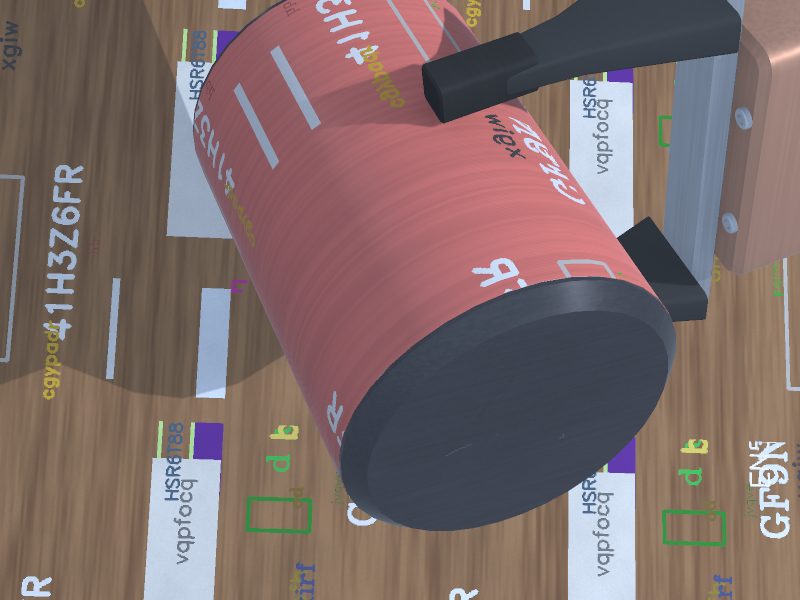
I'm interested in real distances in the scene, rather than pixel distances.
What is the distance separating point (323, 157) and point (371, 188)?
16 millimetres

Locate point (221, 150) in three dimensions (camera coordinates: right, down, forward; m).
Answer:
(-0.040, -0.034, 0.313)

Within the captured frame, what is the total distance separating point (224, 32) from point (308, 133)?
1.380 feet

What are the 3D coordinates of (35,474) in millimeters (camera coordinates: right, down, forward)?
(-169, 81, 645)

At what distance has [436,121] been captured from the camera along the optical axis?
0.931ft

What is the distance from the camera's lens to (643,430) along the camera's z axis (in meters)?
0.666

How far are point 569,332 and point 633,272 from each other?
2.1 cm

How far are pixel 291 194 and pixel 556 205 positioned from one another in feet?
0.181

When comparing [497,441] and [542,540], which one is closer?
[497,441]

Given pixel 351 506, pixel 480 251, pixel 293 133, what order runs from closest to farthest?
pixel 480 251, pixel 293 133, pixel 351 506

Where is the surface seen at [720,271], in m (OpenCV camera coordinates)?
(0.157, -0.014, 0.684)

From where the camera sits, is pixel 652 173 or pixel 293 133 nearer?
pixel 293 133

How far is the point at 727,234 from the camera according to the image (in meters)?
0.335

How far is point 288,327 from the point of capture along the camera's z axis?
28.6cm

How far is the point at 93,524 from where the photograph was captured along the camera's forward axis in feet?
2.108

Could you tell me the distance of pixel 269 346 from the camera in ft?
2.177

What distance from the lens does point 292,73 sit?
30.1 centimetres

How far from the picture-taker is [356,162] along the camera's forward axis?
280 mm

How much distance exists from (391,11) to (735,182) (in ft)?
0.289

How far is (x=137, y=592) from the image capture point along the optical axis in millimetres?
638

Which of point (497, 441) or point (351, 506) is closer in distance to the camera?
point (497, 441)

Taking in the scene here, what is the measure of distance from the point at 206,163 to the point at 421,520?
0.099 m

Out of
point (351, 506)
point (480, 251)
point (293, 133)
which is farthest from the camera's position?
point (351, 506)
